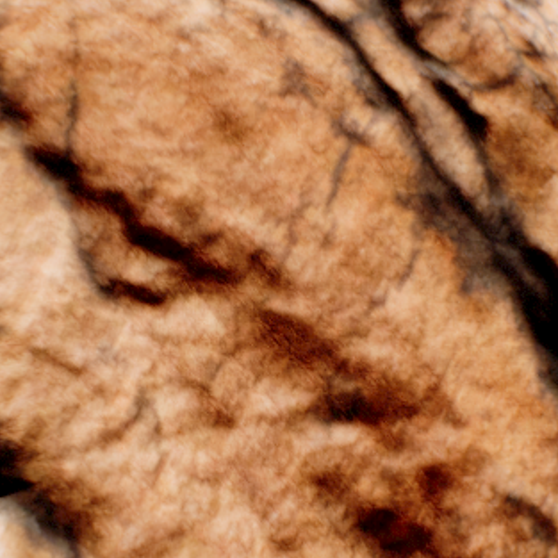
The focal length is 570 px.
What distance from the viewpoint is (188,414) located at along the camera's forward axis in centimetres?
371

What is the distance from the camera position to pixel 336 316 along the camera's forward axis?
173 inches

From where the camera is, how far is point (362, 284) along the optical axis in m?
4.52

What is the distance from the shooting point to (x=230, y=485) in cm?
371

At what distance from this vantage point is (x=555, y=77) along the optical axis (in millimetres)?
5859

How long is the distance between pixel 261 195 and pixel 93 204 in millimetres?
1232

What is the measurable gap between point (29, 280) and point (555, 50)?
5.38 m

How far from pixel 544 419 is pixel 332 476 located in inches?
79.3

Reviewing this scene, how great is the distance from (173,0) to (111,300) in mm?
2432

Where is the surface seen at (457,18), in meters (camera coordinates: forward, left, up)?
(5.54, -1.55, 2.26)

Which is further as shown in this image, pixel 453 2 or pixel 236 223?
pixel 453 2

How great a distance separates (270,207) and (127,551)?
2592mm

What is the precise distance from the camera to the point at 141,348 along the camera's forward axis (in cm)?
369

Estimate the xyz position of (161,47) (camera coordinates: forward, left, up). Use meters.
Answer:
(4.35, 0.88, 1.66)

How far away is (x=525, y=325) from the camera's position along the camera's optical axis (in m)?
5.02

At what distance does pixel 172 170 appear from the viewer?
4148mm

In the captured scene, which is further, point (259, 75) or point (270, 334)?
point (259, 75)

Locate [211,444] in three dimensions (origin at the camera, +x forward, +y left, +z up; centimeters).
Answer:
(373, 47, -113)

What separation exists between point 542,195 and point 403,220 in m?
1.46

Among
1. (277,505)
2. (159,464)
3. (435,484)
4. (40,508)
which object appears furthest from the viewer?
(435,484)

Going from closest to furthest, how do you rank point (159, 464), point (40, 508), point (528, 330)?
point (40, 508)
point (159, 464)
point (528, 330)

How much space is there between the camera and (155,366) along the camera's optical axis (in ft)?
12.1

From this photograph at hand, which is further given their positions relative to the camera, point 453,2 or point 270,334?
point 453,2
